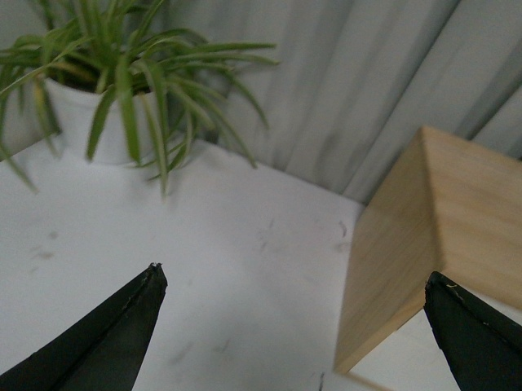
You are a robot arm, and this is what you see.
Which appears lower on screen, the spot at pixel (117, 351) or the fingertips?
the spot at pixel (117, 351)
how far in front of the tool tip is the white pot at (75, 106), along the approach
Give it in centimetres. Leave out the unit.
36.2
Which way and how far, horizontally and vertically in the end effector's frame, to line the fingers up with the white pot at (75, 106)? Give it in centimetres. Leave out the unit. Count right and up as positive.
-25.8, -3.8
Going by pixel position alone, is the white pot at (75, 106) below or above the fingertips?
above
